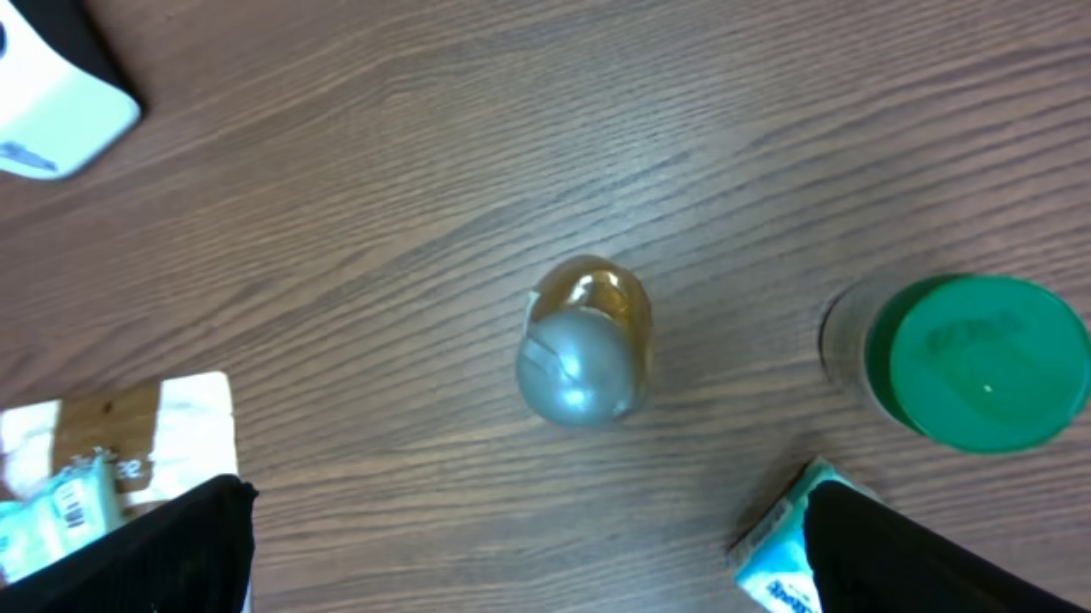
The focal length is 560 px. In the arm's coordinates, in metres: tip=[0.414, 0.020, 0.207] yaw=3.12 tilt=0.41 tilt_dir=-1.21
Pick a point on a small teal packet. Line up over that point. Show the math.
Small teal packet: pixel (767, 555)
Where the gripper would land: (571, 430)
Error right in the picture ≈ 0.082 m
Error up in the picture ≈ -0.094 m
Picture right, in the arm's axes = (cos(yaw), sin(yaw)) = (cos(3.12), sin(3.12)) = (-1.000, 0.022)
Picture up, in the arm's axes = (-sin(yaw), cos(yaw)) = (-0.022, -1.000)
Move = error right · picture right + error up · picture up = 0.082 · (-1.000, 0.022) + (-0.094) · (-0.022, -1.000) = (-0.080, 0.096) m
Goal = tip + move = (0.414, 0.020) + (-0.080, 0.096) = (0.334, 0.116) m
Length of the move = √((-0.080)² + 0.096²) = 0.125 m
Lined up to begin with (within 0.02 m)? 0.125 ≥ 0.02, so no
